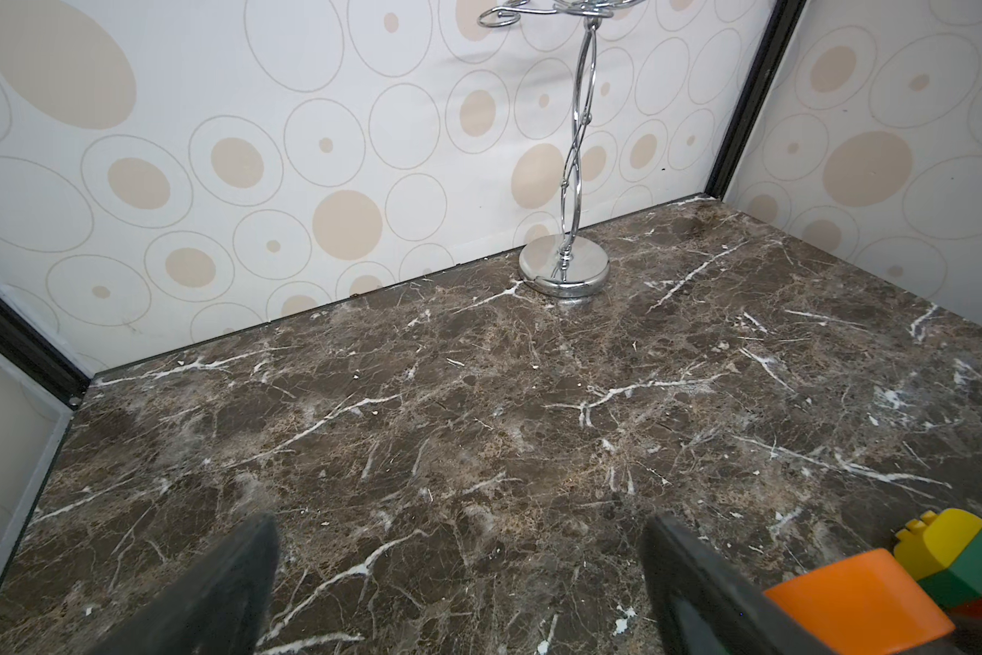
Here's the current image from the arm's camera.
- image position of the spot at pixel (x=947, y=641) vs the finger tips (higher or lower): Lower.
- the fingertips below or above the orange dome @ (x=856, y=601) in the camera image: Above.
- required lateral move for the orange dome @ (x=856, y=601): Right.
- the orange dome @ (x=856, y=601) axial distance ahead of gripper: 3.6 cm.
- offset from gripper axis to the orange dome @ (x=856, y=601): Right by 18.7 cm, down by 9.6 cm.
